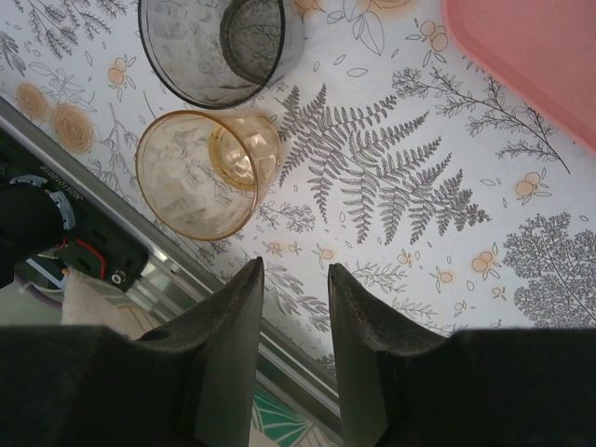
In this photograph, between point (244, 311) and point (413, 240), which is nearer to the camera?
point (244, 311)

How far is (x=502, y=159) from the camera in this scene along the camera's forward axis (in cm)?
22.8

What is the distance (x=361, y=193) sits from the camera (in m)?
0.259

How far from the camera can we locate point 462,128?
0.745ft

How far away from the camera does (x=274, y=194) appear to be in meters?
0.276

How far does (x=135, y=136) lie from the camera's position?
0.288 metres

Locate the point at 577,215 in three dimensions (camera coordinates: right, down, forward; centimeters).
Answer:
(17.6, -0.4, 22.9)

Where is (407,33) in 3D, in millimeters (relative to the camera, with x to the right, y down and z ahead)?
(64, -111, 215)

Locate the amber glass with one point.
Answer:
(201, 173)

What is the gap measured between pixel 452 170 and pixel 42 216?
12.50 inches

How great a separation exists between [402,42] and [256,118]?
101mm

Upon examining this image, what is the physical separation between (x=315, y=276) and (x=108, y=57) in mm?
227

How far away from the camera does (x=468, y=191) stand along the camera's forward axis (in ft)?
0.788

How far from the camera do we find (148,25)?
176 millimetres

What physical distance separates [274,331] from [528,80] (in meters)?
0.265

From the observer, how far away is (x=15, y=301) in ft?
1.256

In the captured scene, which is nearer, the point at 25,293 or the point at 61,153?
the point at 61,153
